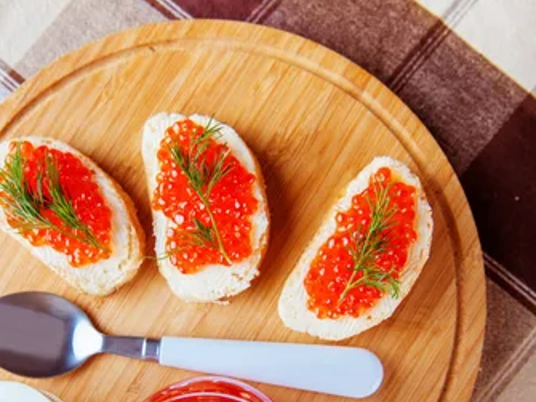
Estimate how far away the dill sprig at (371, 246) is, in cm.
42.9
